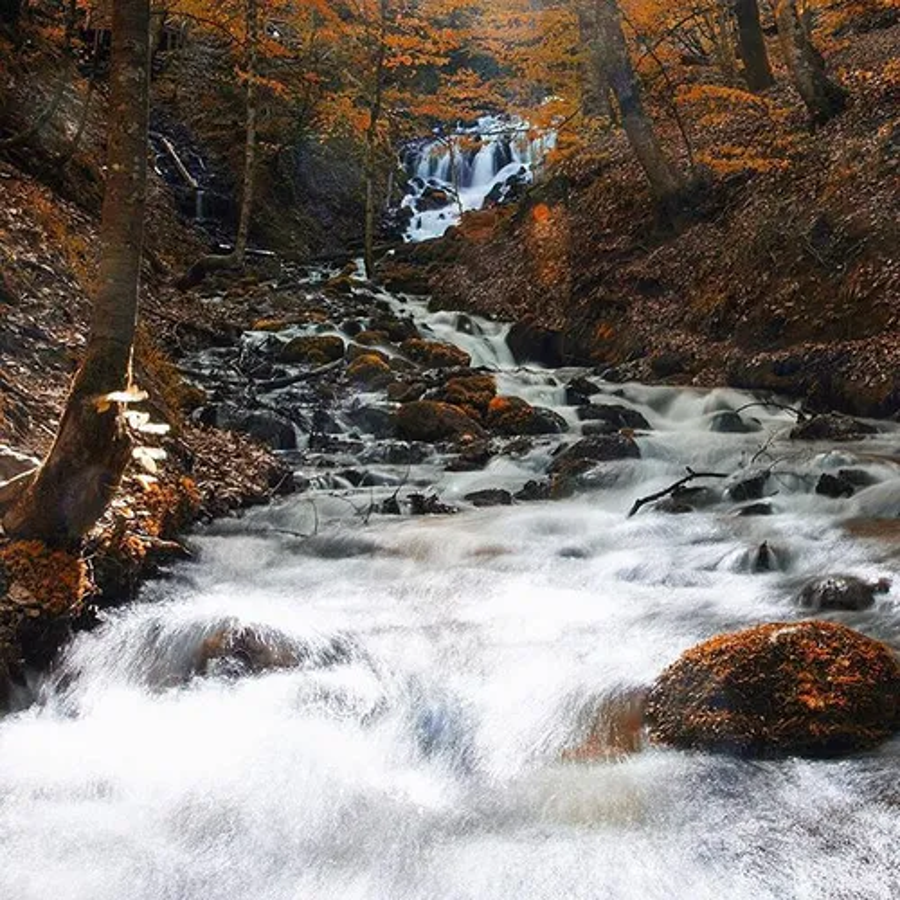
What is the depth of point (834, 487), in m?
7.451
